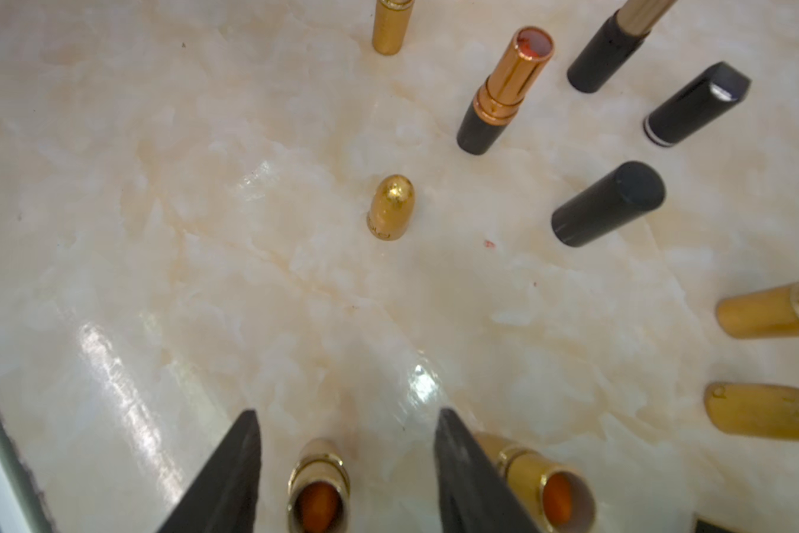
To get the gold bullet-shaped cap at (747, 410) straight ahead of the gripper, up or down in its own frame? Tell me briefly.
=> Move down.
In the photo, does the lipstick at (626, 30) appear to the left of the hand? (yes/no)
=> No
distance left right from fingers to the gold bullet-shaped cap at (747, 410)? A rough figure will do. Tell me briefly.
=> Close to 156 millimeters right.
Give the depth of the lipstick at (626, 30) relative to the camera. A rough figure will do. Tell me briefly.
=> Close to 190 millimeters.
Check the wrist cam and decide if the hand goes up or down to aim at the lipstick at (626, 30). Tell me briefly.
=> Direction: up.
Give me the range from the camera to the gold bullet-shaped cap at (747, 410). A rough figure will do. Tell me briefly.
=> That's 155 millimeters.
